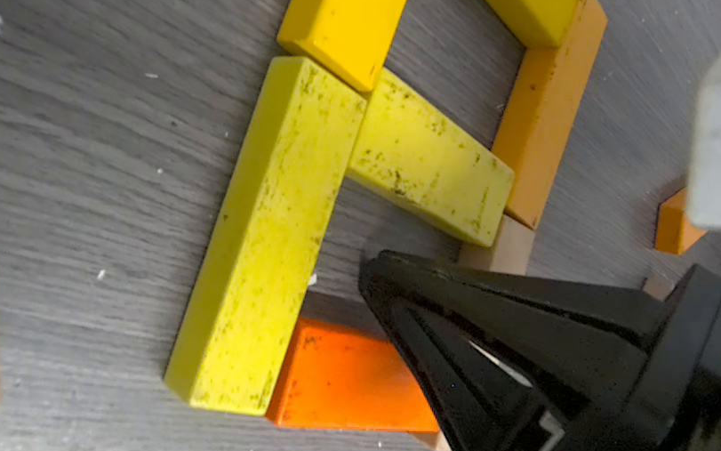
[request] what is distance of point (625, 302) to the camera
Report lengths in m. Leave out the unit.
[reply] 0.180
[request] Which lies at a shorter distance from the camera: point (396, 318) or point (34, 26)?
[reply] point (34, 26)
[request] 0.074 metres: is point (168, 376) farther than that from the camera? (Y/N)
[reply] Y.
